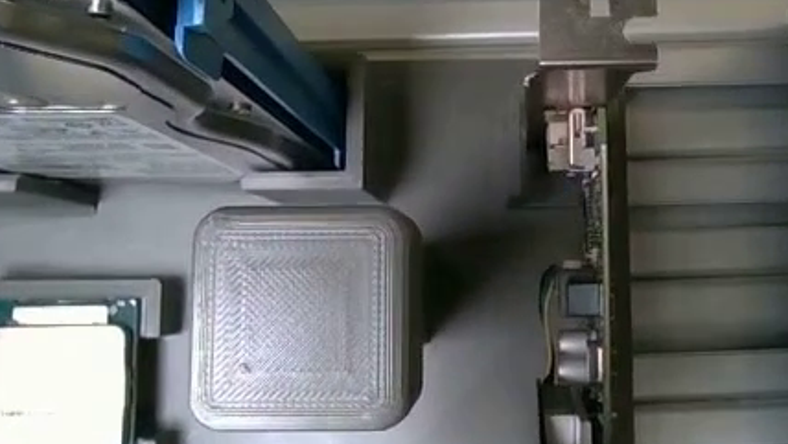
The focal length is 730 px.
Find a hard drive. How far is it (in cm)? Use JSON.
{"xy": [24, 67], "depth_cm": 10.6}
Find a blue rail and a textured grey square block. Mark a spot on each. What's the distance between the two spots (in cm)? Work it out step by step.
Blue rail: at (236, 30), depth ~ 12.5 cm
Textured grey square block: at (306, 315), depth ~ 9.0 cm
Difference in the image plane ~ 4.9 cm
Depth difference = 12.5 - 9.0 = 3.5 cm
Straight-line distance = sqrt(difference in the image plane**2 + depth difference**2) = sqrt(4.9**2 + 3.5**2) = 6.0 cm
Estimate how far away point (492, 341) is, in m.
0.23
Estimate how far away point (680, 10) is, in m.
0.25
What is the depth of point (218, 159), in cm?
18.1
